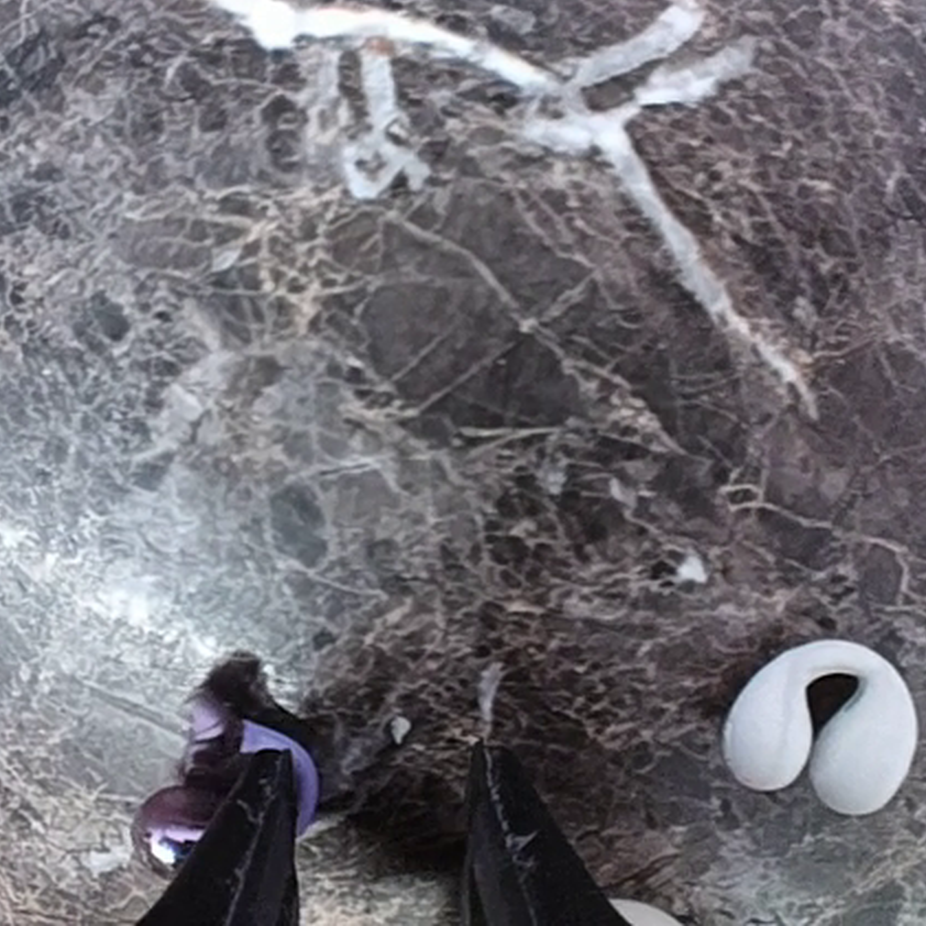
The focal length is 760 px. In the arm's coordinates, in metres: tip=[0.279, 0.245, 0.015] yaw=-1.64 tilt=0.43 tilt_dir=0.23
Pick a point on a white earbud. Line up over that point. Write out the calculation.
White earbud: pixel (865, 751)
Going straight down, the gripper lands at: (385, 766)
Offset right in the picture ≈ 0.066 m
Offset up in the picture ≈ 0.006 m
Picture right, in the arm's axes = (cos(yaw), sin(yaw)) = (cos(-1.64), sin(-1.64)) = (-0.069, -0.998)
Picture up, in the arm's axes = (-sin(yaw), cos(yaw)) = (0.998, -0.069)
Move = offset right · picture right + offset up · picture up = 0.066 · (-0.069, -0.998) + 0.006 · (0.998, -0.069) = (0.001, -0.066) m
Target = tip + move = (0.279, 0.245) + (0.001, -0.066) = (0.280, 0.179) m
Length of the move = √(0.001² + (-0.066)²) = 0.066 m
Lined up before the move (within 0.02 m)? 0.066 ≥ 0.02, so no
